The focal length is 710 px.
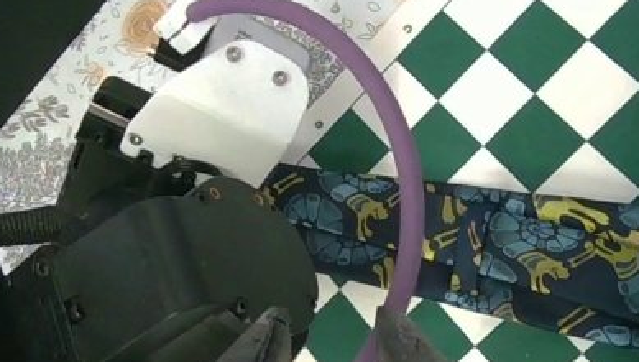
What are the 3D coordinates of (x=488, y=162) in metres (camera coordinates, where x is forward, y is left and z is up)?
(0.374, -0.089, 0.009)

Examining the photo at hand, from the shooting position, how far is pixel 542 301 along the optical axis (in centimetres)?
33.5

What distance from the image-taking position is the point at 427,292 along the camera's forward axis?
364 mm

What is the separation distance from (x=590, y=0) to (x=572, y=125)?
66 mm

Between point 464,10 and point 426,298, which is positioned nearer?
point 426,298

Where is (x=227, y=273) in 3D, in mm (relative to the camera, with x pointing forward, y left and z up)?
(205, 26, -27)

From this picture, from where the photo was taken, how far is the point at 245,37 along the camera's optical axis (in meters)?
0.28

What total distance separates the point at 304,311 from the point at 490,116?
195 mm

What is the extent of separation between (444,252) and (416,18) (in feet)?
0.45

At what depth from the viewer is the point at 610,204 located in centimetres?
33.0

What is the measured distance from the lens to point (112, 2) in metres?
0.52

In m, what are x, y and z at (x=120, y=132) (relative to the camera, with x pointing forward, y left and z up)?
(0.301, 0.083, 0.020)

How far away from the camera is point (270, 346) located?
12.1 centimetres

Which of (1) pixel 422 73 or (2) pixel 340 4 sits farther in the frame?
(2) pixel 340 4

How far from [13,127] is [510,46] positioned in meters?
0.37

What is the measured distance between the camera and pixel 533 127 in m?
0.37

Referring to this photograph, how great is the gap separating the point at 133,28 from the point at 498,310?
1.042 feet

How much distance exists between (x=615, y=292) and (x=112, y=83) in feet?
0.80

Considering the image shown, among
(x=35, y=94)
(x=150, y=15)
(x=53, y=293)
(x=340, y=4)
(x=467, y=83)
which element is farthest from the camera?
(x=35, y=94)

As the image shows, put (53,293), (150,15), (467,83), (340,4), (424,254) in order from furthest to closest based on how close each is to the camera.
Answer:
1. (150,15)
2. (340,4)
3. (467,83)
4. (424,254)
5. (53,293)

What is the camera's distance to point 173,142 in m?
0.29

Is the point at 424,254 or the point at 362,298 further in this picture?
the point at 362,298

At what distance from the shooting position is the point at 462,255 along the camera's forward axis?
0.35 metres
